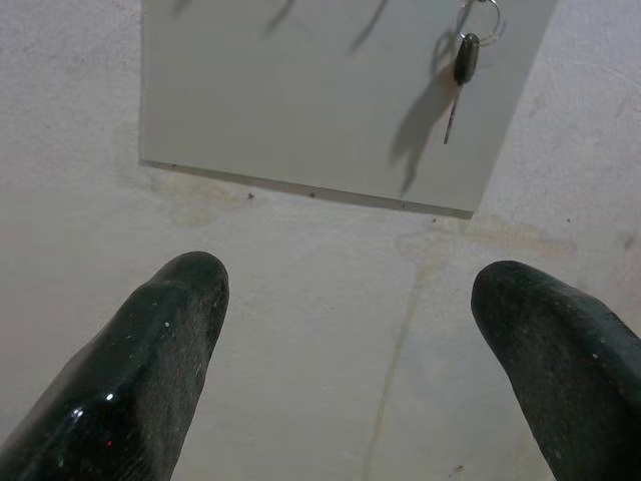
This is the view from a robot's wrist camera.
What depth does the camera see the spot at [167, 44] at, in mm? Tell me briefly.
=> The camera is separated from the spot at [167, 44] by 306 mm.
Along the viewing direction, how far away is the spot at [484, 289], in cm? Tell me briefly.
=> Relative to the camera, the spot at [484, 289] sits at a depth of 9.8 cm.
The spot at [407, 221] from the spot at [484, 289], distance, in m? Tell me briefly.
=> Measured in 3D, the distance from the spot at [407, 221] to the spot at [484, 289] is 0.290 m.
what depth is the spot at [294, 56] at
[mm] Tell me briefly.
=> The spot at [294, 56] has a depth from the camera of 313 mm.
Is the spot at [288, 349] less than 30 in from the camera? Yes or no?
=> Yes.
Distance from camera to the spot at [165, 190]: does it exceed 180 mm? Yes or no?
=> Yes.
